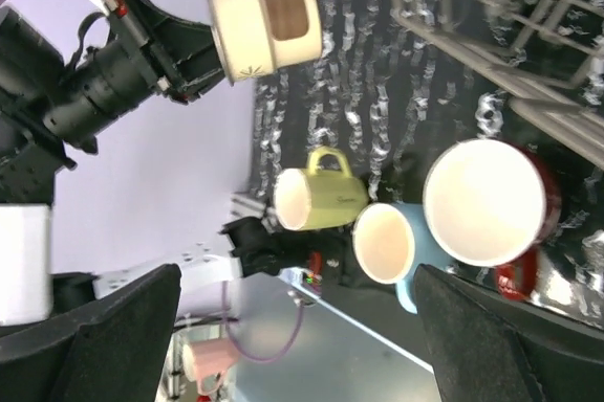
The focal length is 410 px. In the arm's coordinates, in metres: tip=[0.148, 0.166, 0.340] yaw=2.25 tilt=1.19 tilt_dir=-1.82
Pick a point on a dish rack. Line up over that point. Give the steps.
Dish rack: at (575, 125)
Where the gripper would land: right of the picture
Offset right in the picture ~ 0.020 m (measured in the arm's xy plane; from this camera angle, the point appears left of the landing spot)
Offset up in the picture ~ 0.068 m
Picture right, in the arm's axes = (cos(yaw), sin(yaw)) = (cos(2.25), sin(2.25)) = (-0.628, 0.778)
Picture up, in the arm's axes = (-sin(yaw), cos(yaw)) = (-0.778, -0.628)
Move = offset right * picture right + offset up * picture up = 0.020 * (-0.628, 0.778) + 0.068 * (-0.778, -0.628) = (-0.065, -0.027) m
Goal = tip + move = (0.148, 0.166) + (-0.065, -0.027) = (0.083, 0.139) m
Distance to move = sqrt((-0.065)**2 + (-0.027)**2) = 0.070 m
Already lined up (within 0.02 m)? 0.070 >= 0.02, so no
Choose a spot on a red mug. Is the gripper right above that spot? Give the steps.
Red mug: at (491, 195)
Where the gripper would land: right of the picture
Offset right in the picture ~ -0.077 m
Offset up in the picture ~ 0.031 m
Picture right, in the arm's axes = (cos(yaw), sin(yaw)) = (cos(2.25), sin(2.25)) = (-0.628, 0.778)
Picture up, in the arm's axes = (-sin(yaw), cos(yaw)) = (-0.778, -0.628)
Move = offset right * picture right + offset up * picture up = -0.077 * (-0.628, 0.778) + 0.031 * (-0.778, -0.628) = (0.024, -0.079) m
Goal = tip + move = (0.148, 0.166) + (0.024, -0.079) = (0.172, 0.087) m
Distance to move = sqrt(0.024**2 + (-0.079)**2) = 0.083 m
Lined up (within 0.02 m)? 0.083 >= 0.02, so no
